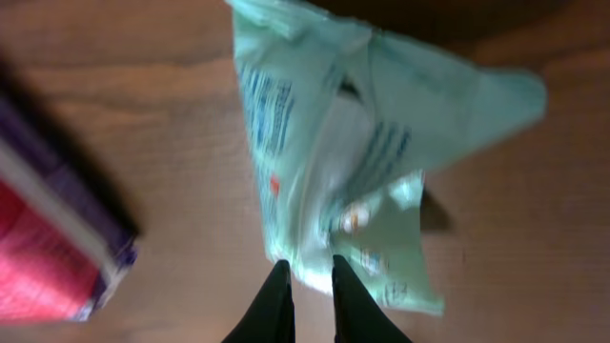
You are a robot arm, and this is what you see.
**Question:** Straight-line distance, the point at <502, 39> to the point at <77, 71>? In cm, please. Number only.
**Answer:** 15.5

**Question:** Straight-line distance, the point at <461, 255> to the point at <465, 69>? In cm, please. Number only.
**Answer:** 9.2

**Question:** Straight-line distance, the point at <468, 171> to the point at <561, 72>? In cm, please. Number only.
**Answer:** 4.2

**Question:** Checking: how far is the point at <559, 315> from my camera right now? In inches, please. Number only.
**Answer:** 6.3

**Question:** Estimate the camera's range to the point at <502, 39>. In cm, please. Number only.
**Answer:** 9.1

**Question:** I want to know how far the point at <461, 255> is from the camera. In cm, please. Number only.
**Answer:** 14.7

